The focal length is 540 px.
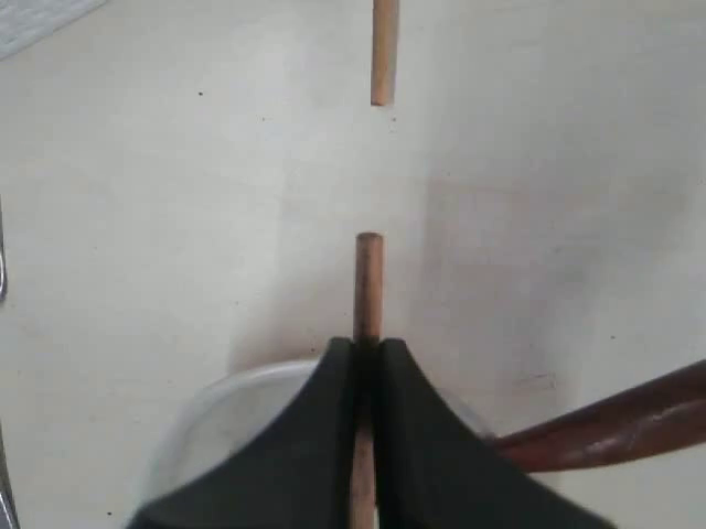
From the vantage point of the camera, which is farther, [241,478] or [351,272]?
[351,272]

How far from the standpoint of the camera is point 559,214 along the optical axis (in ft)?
0.604

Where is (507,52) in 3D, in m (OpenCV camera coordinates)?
(0.050, -0.060, 0.174)

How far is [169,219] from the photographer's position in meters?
0.201

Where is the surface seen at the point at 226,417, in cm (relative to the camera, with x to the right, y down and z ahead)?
(-5.0, 6.9, 21.7)

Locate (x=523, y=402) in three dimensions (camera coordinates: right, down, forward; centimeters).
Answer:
(6.3, 5.9, 20.2)

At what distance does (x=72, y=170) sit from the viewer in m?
0.201

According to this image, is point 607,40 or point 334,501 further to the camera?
point 607,40

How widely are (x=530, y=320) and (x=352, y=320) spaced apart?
64mm

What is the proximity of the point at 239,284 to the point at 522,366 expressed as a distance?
0.354 ft

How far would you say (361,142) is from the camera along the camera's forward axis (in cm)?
18.6

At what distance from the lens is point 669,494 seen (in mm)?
203

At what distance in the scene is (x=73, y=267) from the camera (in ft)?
0.690

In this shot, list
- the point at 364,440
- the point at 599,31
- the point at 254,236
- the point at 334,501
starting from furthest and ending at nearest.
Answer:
1. the point at 254,236
2. the point at 599,31
3. the point at 364,440
4. the point at 334,501

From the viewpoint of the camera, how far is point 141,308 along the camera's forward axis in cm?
21.1

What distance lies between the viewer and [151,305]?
0.689 feet

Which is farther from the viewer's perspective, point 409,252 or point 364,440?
point 409,252

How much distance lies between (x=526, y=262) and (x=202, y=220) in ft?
0.383

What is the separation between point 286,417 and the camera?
83mm

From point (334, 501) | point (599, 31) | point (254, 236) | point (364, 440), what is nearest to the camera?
point (334, 501)

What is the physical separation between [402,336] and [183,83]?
119 millimetres

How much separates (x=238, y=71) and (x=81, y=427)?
0.159 meters
